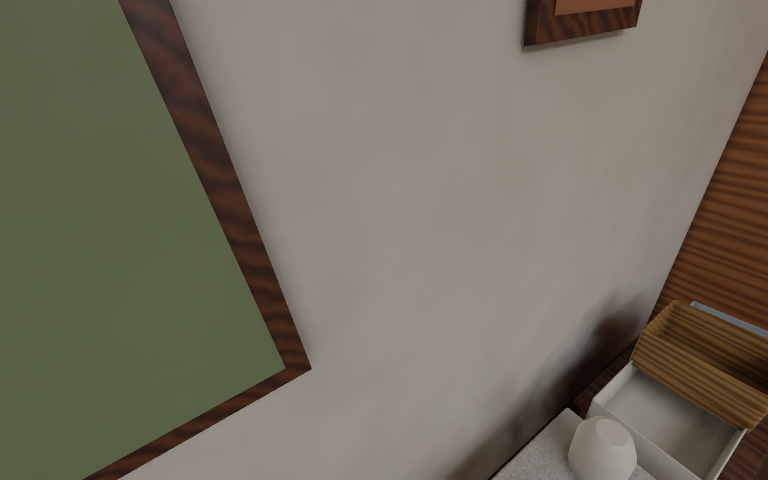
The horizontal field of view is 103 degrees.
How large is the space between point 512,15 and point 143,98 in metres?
0.577

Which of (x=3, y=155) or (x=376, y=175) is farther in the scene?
(x=376, y=175)

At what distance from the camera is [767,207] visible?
1454mm

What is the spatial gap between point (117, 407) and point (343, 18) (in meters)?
0.592

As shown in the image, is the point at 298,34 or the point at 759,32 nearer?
the point at 298,34

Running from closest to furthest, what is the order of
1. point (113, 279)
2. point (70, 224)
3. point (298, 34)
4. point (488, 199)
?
point (70, 224) < point (113, 279) < point (298, 34) < point (488, 199)

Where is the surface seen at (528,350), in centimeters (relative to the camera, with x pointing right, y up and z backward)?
(55.2, -42.2, -117.9)

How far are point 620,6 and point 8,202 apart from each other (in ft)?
3.295

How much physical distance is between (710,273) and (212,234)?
2447 mm

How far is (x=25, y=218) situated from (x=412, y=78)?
491 mm

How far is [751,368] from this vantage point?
1.177 metres

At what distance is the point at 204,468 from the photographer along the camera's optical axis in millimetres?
569

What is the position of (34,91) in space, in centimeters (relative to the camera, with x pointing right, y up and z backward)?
(-30.2, 12.8, -26.7)

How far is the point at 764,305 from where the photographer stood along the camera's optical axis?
1587 mm

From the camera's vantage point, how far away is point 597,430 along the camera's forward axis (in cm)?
93.6

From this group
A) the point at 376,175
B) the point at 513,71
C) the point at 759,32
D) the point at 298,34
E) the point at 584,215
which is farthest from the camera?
the point at 759,32

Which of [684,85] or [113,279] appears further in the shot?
[684,85]

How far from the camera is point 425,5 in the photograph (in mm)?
452

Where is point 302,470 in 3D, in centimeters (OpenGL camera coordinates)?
(-19.2, -54.2, -72.6)

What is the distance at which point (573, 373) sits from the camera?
1.637m

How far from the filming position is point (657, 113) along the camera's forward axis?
98.1cm

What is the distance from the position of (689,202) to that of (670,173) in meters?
0.483

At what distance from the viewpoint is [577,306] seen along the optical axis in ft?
4.186
